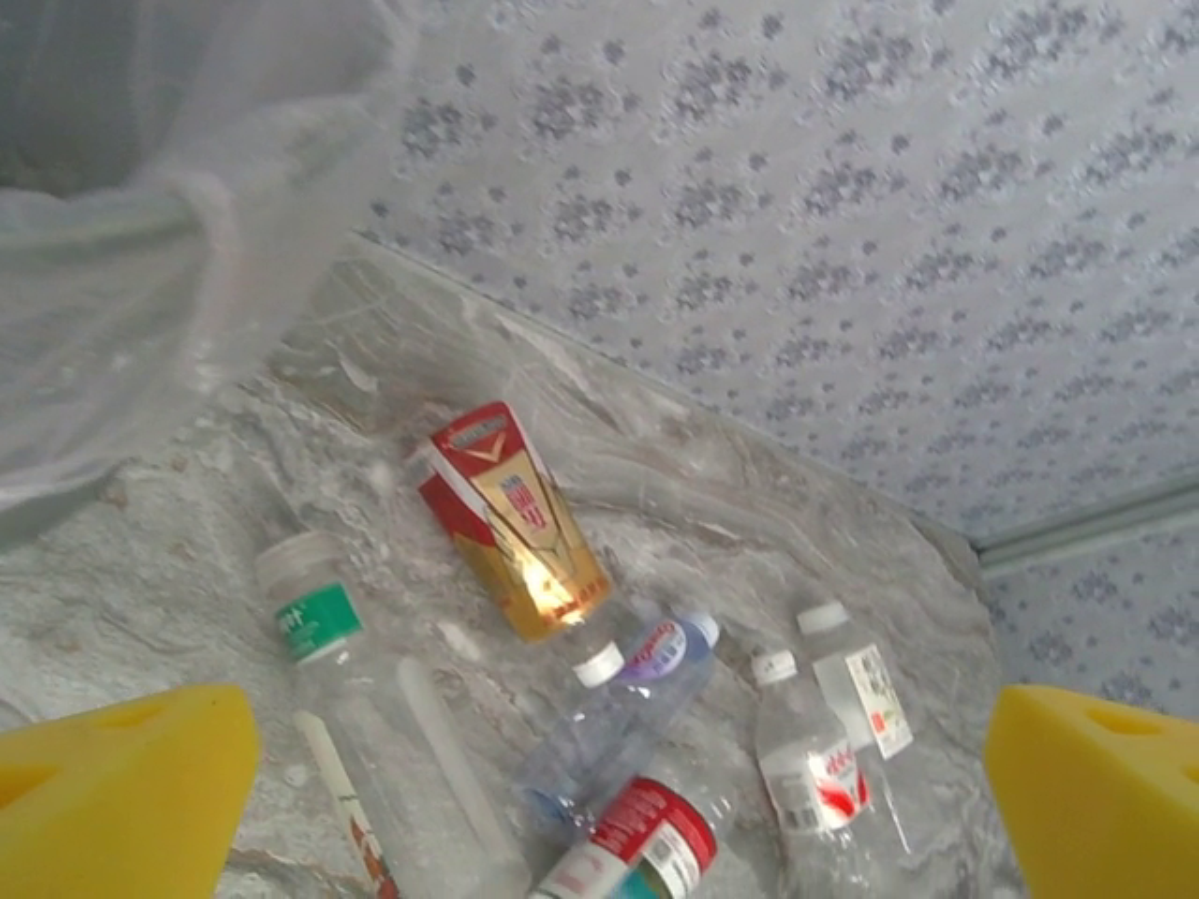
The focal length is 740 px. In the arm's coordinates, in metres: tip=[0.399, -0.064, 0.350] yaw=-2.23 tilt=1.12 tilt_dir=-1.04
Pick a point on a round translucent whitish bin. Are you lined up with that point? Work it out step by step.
Round translucent whitish bin: pixel (150, 281)
Spot straight below the gripper: (160, 842)
Offset right in the picture ≈ -0.068 m
Offset up in the picture ≈ 0.086 m
Picture right, in the arm's axes = (cos(yaw), sin(yaw)) = (cos(-2.23), sin(-2.23)) = (-0.612, -0.790)
Picture up, in the arm's axes = (-sin(yaw), cos(yaw)) = (0.790, -0.612)
Move = offset right · picture right + offset up · picture up = -0.068 · (-0.612, -0.790) + 0.086 · (0.790, -0.612) = (0.110, 0.001) m
Target = tip + move = (0.399, -0.064) + (0.110, 0.001) = (0.509, -0.063) m
Distance to move = √(0.110² + 0.001²) = 0.110 m
Lined up (within 0.02 m)? 0.110 ≥ 0.02, so no
